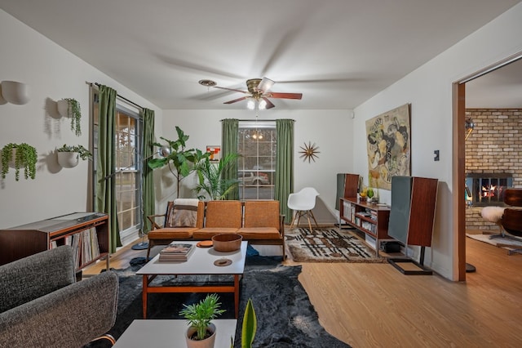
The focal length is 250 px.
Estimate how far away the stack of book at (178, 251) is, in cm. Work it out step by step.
Endpoints: (159, 252), (191, 252)
Physical size ≈ 30.9 cm
Size in pixels = 191 - 159 = 32 px
Distance = focal length * physical size / size in pixels = 250 * 30.9 / 32 = 241.4 cm
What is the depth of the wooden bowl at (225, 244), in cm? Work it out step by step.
Endpoints: (212, 240), (242, 240)
Physical size ≈ 32.1 cm
Size in pixels = 242 - 212 = 30 px
Distance = focal length * physical size / size in pixels = 250 * 32.1 / 30 = 267.5 cm
